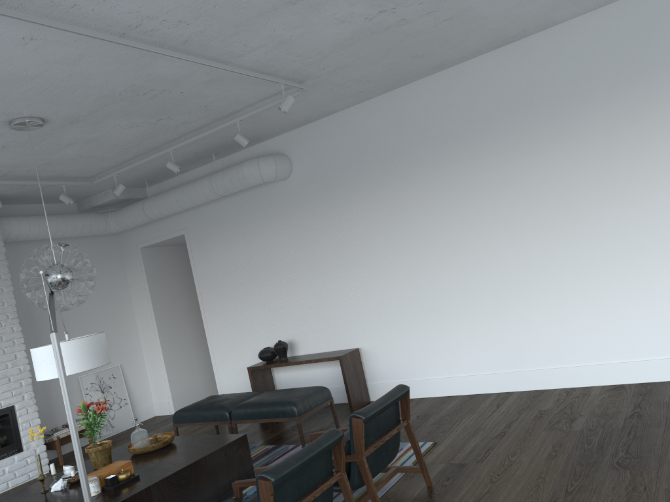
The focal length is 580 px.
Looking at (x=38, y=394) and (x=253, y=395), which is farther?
(x=38, y=394)

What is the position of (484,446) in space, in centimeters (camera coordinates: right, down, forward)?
(112, 146, 435)

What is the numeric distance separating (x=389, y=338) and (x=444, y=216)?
4.83 ft

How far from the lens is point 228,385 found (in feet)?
25.2

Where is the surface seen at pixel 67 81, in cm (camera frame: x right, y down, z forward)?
(-187, -119, 406)

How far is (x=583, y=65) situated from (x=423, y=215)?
2.01 metres

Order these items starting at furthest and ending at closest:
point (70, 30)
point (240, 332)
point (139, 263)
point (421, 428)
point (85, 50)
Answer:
1. point (139, 263)
2. point (240, 332)
3. point (421, 428)
4. point (85, 50)
5. point (70, 30)

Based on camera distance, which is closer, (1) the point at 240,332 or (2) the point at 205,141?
(2) the point at 205,141

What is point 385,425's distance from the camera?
12.0ft

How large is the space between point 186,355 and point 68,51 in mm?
5825

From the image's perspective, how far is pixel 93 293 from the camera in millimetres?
8076

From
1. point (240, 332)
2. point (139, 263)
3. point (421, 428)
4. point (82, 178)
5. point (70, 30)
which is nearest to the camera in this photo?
point (70, 30)

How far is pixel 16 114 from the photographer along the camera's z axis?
175 inches

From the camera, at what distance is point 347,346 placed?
6.63 m

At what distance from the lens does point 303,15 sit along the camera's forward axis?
3.84 m

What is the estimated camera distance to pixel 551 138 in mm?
5246

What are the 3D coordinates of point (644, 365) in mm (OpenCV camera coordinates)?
(2668, 983, 4998)

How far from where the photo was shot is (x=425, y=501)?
3.63 meters

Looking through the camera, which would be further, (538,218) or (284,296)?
(284,296)

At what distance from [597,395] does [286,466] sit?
3337 millimetres

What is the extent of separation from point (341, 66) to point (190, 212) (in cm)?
360

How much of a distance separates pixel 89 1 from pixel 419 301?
13.6 ft

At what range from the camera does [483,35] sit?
4989 mm
